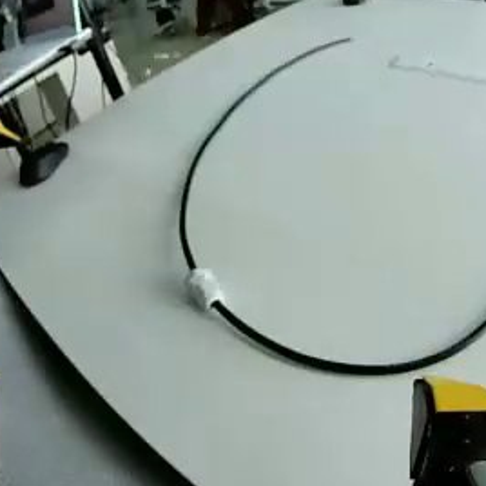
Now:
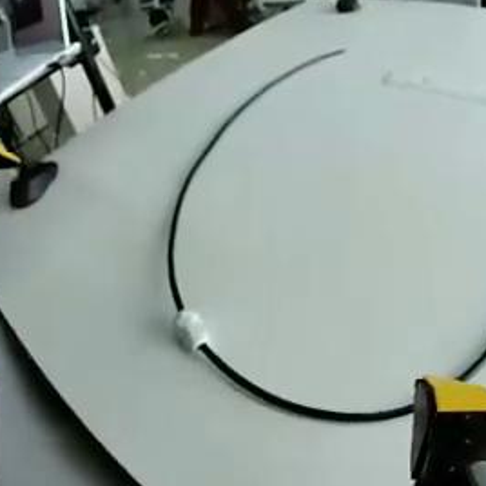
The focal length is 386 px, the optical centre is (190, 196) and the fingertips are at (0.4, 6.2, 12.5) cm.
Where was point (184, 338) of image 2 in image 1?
[197, 297]
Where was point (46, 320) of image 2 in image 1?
[55, 288]
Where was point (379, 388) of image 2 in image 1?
[391, 343]
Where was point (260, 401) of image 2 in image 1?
[273, 355]
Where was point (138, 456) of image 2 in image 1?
[149, 418]
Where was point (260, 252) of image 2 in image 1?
[271, 218]
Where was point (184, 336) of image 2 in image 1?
[197, 294]
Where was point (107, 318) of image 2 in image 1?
[118, 282]
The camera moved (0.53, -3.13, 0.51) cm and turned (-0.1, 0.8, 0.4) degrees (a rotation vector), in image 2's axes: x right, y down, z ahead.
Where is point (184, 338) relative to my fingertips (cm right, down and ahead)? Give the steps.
Same point in image 1: (197, 297)
Lens distortion: too large to triangulate
Depth ≈ 27.3 cm
Right of the camera ≈ -0.5 cm
Down from the camera ≈ 10.6 cm
From the fingertips = (right, down, depth) − fingertips = (-0.5, 10.6, 27.3) − (0.4, 6.2, 12.5) = (-0.9, 4.4, 14.8) cm
Between the fingers? no
